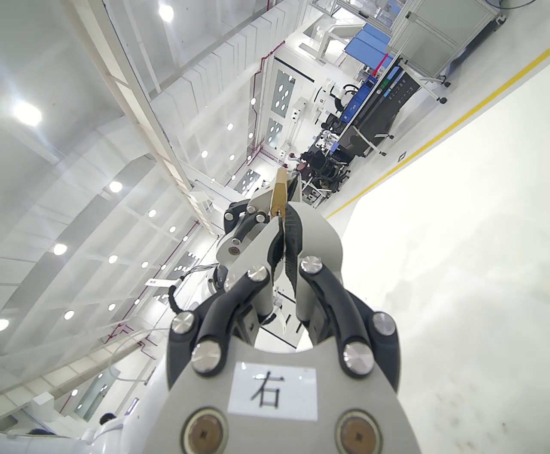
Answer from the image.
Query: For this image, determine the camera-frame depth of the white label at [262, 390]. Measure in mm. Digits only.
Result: 51
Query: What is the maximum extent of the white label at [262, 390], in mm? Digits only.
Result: 22
